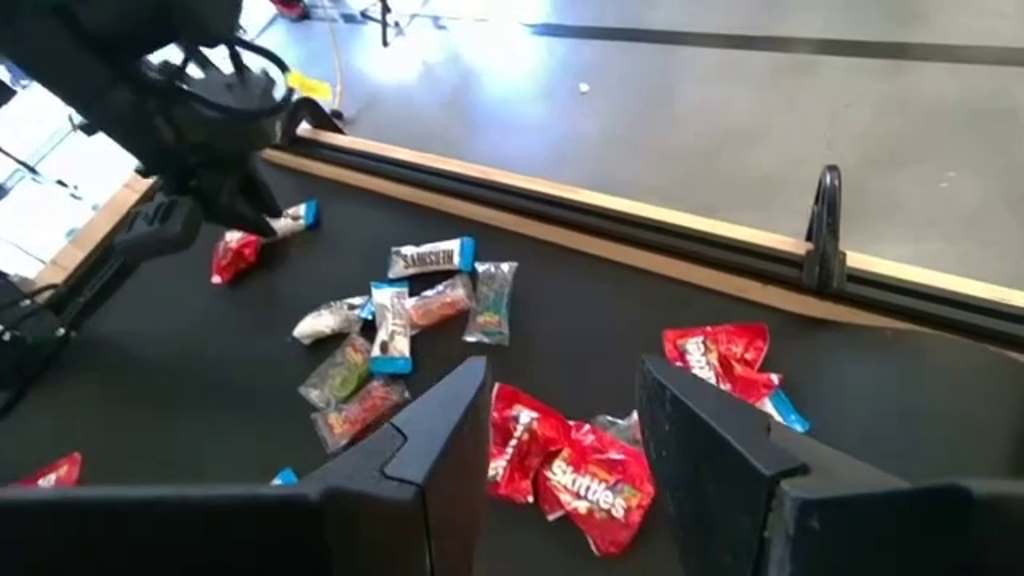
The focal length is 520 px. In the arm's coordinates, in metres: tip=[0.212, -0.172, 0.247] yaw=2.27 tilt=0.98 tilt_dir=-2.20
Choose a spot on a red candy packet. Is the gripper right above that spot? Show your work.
Red candy packet: at (528, 424)
Going straight down, the gripper lands at: (678, 532)
Error right in the image ≈ -0.089 m
Error up in the image ≈ 0.071 m
Image right, in the arm's axes = (cos(yaw), sin(yaw)) = (cos(2.27), sin(2.27)) = (-0.644, 0.765)
Image up, in the arm's axes = (-sin(yaw), cos(yaw)) = (-0.765, -0.644)
Move = error right · image right + error up · image up = -0.089 · (-0.644, 0.765) + 0.071 · (-0.765, -0.644) = (0.003, -0.114) m
New position = tip + move = (0.212, -0.172) + (0.003, -0.114) = (0.215, -0.286) m
Distance to move = √(0.003² + (-0.114)²) = 0.114 m
Lined up (within 0.02 m)? 0.114 ≥ 0.02, so no
